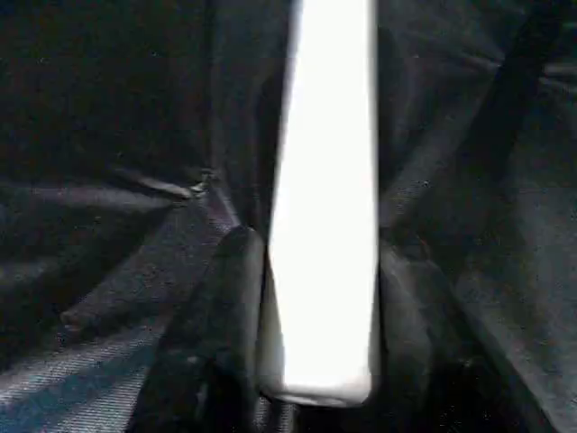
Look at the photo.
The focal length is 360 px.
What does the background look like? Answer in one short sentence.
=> It is dark, wrinkled, slightly shiny fabric.
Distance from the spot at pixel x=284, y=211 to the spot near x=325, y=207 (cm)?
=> 1.2 cm
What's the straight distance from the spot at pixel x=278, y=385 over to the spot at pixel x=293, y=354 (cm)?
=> 0.8 cm
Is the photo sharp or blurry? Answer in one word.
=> Blurry
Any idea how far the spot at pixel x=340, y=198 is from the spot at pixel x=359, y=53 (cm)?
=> 5.4 cm
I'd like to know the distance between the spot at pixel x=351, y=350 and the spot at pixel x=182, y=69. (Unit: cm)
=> 13.6 cm
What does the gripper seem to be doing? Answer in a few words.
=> Gripping a long white object
